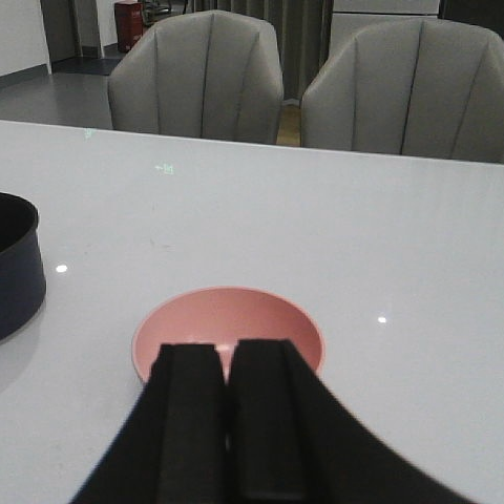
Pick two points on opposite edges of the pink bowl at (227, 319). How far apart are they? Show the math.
Actual size: about 13.9 cm
Edges: (133, 336), (319, 328)
Size in the image = sqrt((319 - 133)^2 + (336 - 328)^2) = 186 px
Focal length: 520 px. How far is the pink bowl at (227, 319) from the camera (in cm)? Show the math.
Depth = focal length * actual size / size in the image = 520 * 13.9 / 186 = 38.9 cm
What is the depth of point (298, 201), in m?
0.71
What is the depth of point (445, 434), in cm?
36.5
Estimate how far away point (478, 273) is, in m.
0.55
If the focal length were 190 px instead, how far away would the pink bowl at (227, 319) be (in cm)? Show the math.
Depth = focal length * actual size / size in the image = 190 * 13.9 / 186 = 14.2 cm
